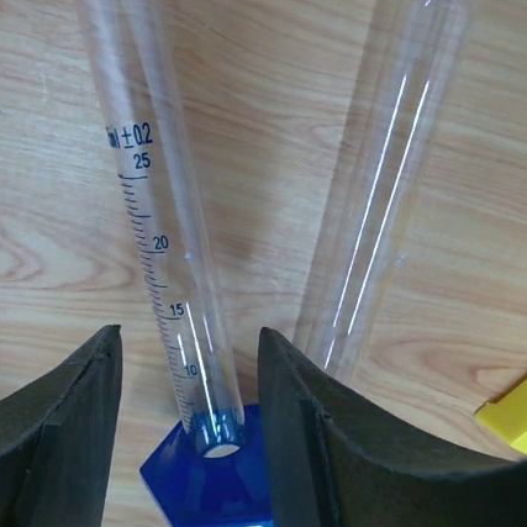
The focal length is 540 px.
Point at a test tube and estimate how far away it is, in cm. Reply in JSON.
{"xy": [196, 322], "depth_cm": 14.7}
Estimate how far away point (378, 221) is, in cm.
16.0
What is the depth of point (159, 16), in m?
0.130
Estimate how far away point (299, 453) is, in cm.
8.9
